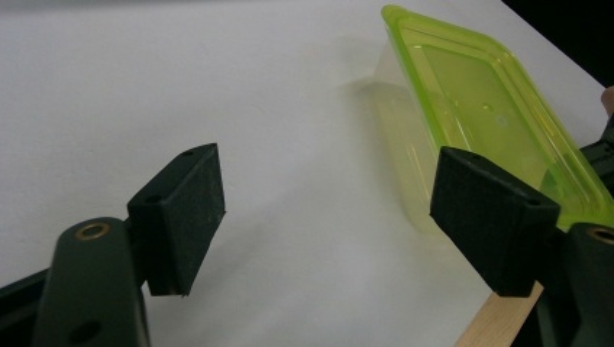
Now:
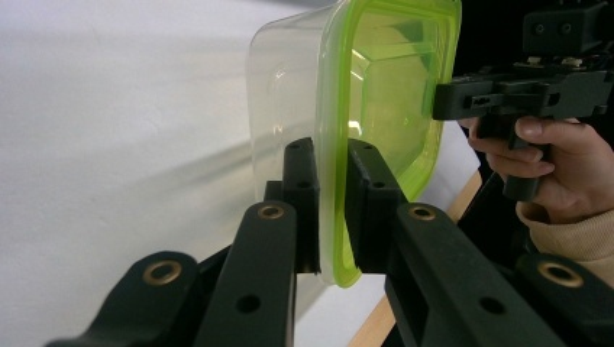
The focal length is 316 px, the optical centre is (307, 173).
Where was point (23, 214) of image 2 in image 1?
hidden
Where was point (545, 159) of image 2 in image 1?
out of view
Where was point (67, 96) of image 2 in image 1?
[192, 94]
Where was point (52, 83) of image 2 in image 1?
[182, 87]
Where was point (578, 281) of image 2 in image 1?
on the gripper
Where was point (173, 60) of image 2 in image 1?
[265, 55]
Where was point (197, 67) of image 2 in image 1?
[286, 57]
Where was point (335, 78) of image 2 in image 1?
moved
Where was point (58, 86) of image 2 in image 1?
[186, 88]
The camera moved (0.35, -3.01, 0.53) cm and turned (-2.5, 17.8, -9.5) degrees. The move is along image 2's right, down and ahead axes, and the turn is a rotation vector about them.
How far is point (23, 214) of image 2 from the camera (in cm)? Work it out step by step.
Same point in image 1: hidden, so can't triangulate
Estimated depth ~ 11.4 cm
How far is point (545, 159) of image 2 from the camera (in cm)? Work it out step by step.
Same point in image 1: out of view, so can't triangulate
Estimated depth ~ 25.3 cm
